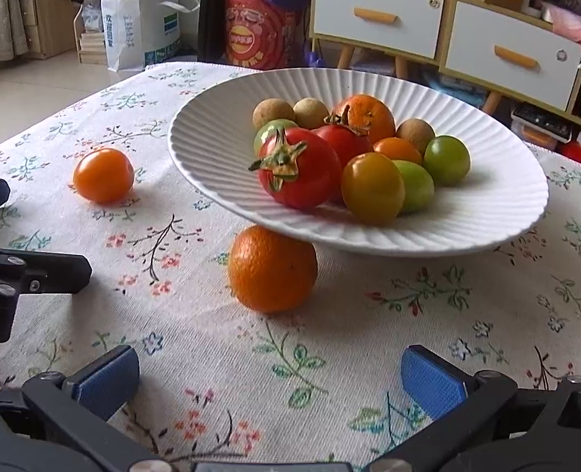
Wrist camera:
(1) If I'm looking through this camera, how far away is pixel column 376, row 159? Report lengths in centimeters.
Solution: ~17.2 cm
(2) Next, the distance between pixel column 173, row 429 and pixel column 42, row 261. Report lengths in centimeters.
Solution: ~8.8 cm
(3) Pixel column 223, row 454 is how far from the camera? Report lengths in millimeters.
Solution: ~121 mm
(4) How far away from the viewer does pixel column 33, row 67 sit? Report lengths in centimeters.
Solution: ~159.2 cm
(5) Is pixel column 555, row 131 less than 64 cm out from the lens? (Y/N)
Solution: N
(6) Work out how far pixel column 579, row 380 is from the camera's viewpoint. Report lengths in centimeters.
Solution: ~7.7 cm
